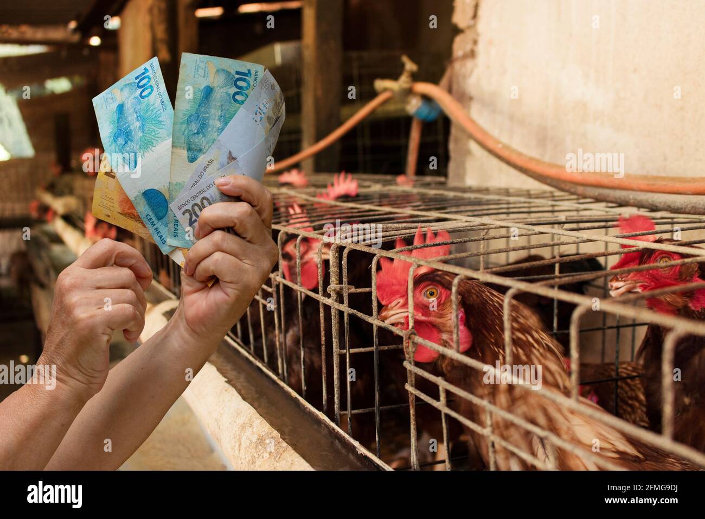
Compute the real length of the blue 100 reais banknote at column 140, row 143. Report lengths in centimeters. approx. 14.5 cm
